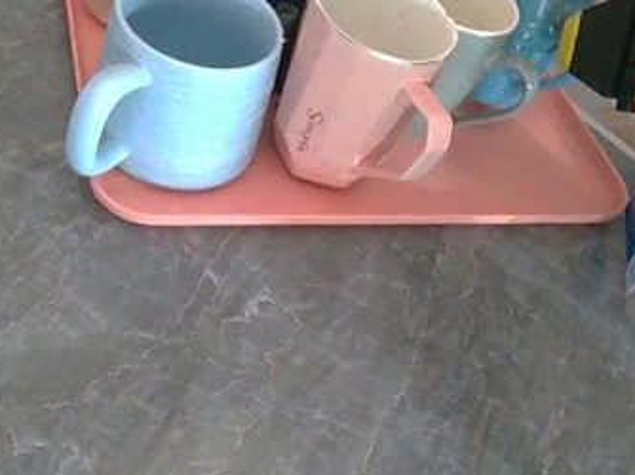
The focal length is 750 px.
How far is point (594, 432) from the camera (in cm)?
41.5
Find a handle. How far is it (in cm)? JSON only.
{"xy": [94, 154], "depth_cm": 38.1}
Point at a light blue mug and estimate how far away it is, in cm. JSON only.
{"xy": [173, 103], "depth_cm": 38.3}
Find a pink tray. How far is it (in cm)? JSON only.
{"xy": [533, 168], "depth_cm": 53.8}
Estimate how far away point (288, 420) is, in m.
0.37
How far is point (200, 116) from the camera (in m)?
0.39
